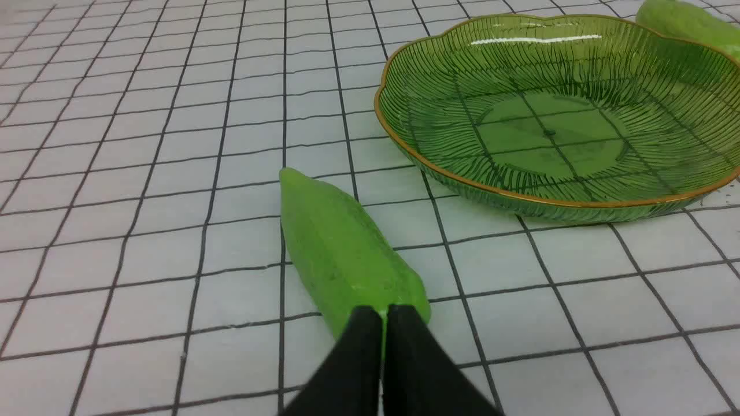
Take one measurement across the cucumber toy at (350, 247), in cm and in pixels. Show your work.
Physical size ≈ 4.6 cm
Edge pixels: (300, 277), (379, 231)
Apparent size = sqrt((379 - 300)^2 + (277 - 231)^2) = 91 px
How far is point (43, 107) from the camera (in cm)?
45.1
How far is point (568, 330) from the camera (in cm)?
25.7
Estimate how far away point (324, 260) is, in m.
0.241
